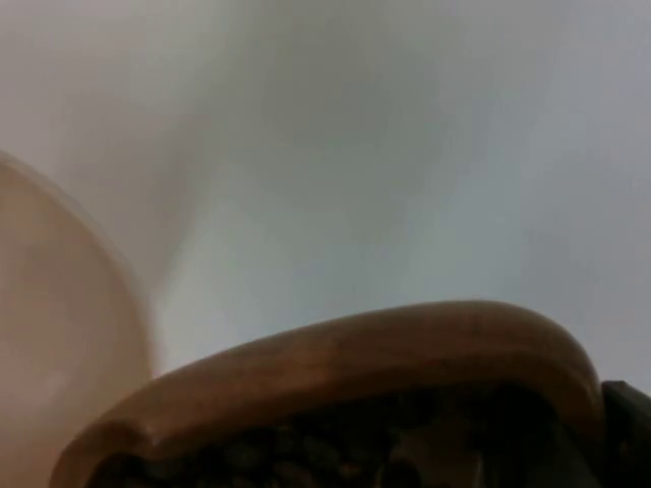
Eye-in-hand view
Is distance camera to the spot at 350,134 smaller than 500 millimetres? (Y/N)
Y.
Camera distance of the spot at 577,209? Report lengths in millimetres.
I'd estimate 338 millimetres.
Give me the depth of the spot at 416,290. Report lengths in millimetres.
I'd say 331 millimetres.
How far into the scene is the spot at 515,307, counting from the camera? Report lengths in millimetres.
It's roughly 325 millimetres from the lens.
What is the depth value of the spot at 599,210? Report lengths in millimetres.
Depth: 340 millimetres.
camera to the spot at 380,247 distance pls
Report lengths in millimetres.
Roughly 327 millimetres.
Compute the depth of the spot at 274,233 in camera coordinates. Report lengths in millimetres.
I'd estimate 320 millimetres.
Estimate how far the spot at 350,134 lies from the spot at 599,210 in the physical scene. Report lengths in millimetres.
Just about 143 millimetres.
